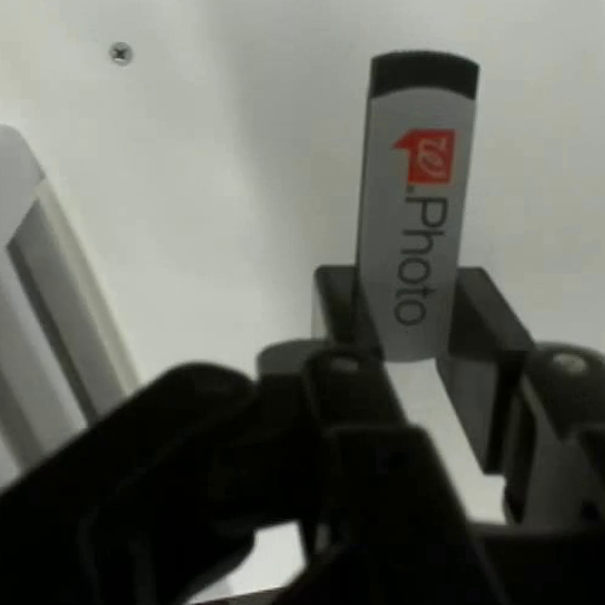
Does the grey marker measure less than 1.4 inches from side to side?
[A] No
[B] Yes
[B]
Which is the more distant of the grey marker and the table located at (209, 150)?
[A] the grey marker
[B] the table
[B]
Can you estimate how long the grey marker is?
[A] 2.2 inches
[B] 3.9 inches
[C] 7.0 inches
[A]
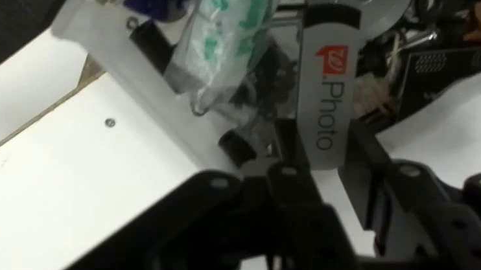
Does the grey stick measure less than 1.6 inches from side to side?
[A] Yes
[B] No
[A]
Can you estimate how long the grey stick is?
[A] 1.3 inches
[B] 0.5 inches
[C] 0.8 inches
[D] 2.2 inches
[D]
